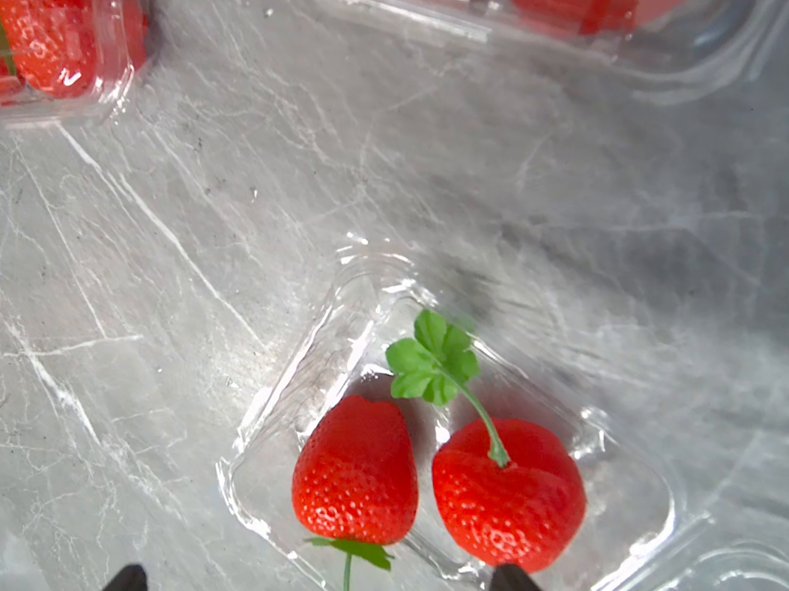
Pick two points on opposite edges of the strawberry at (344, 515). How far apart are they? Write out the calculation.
Actual size ≈ 3.5 cm
Edge pixels: (292, 492), (399, 540)
Apparent size = √((399 − 292)² + (540 − 492)²) = 117 px
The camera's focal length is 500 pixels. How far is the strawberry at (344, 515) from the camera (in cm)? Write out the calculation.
Distance from the camera = focal length × actual size ÷ apparent size = 500 × 3.5 ÷ 117 = 15.0 cm
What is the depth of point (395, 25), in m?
0.143
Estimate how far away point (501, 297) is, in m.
0.149
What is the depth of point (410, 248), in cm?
15.6
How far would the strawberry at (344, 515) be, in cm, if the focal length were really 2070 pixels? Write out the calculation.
Distance from the camera = focal length × actual size ÷ apparent size = 2070 × 3.5 ÷ 117 = 61.9 cm
